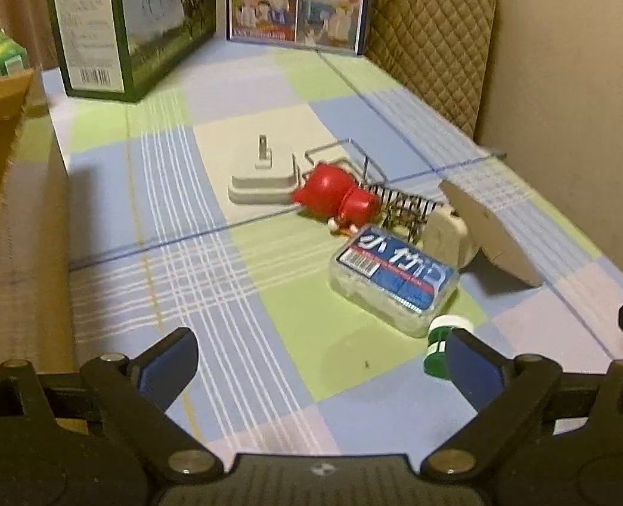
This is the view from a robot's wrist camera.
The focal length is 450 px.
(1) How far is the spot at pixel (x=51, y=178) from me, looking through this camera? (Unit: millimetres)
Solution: 324 mm
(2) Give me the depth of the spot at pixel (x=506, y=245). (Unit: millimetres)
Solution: 340 mm
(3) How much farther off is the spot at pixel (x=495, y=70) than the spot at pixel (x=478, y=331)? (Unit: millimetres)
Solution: 645 mm
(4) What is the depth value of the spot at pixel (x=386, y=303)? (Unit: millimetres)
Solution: 305 mm
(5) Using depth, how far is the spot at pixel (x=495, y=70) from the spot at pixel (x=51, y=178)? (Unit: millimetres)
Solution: 996 mm
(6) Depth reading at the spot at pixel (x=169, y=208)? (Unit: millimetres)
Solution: 389 mm
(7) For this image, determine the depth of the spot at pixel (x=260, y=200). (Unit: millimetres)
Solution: 395 mm
